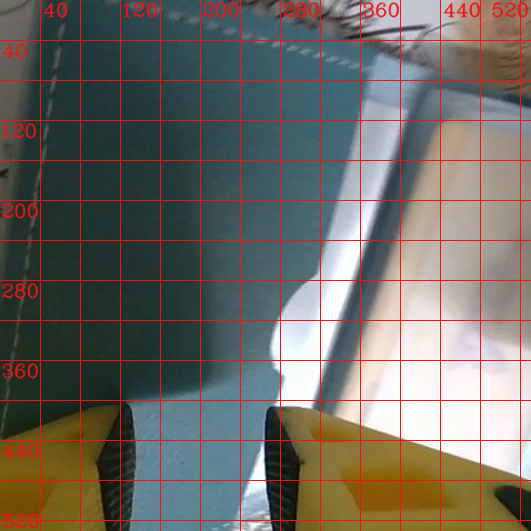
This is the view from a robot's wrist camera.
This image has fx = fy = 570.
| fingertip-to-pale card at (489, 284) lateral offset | 0.06 m to the right |
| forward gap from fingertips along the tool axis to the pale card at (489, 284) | 0.03 m |
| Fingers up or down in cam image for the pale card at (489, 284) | Up |
